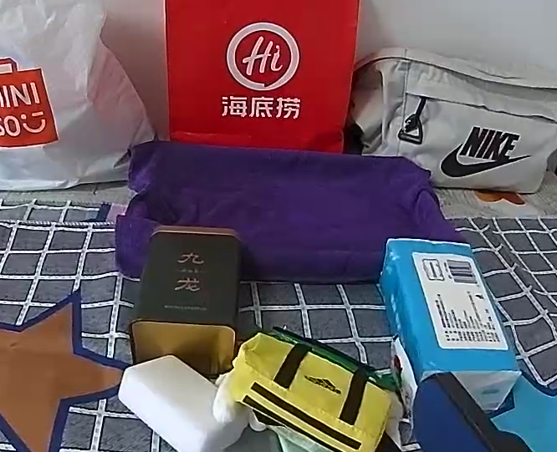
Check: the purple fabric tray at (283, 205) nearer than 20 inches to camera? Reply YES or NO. NO
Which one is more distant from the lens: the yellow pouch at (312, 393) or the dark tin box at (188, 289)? the dark tin box
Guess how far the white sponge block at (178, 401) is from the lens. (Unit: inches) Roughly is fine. 13 inches
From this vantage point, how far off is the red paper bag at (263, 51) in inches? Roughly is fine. 23 inches
